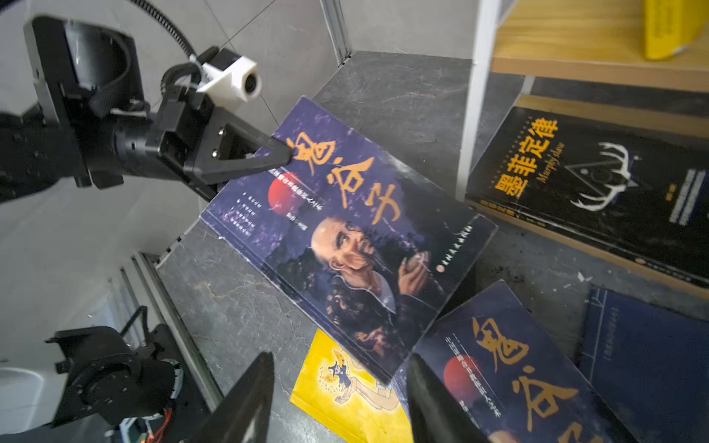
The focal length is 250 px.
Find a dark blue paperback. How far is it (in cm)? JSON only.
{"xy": [367, 245], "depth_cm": 21.5}
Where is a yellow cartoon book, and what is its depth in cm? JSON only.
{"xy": [338, 392], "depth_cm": 28.0}
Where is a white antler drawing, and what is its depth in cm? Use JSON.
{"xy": [616, 188], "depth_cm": 25.6}
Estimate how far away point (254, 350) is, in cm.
35.5
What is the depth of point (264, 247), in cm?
21.9
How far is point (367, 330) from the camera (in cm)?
20.1
